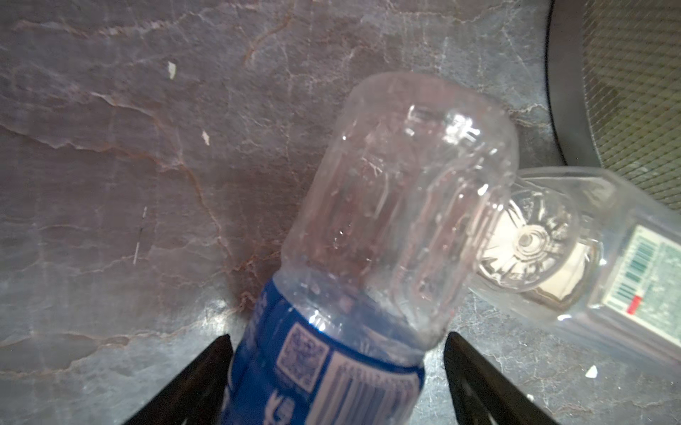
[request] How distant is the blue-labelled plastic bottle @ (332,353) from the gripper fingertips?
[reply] Around 30mm to the blue-labelled plastic bottle @ (332,353).
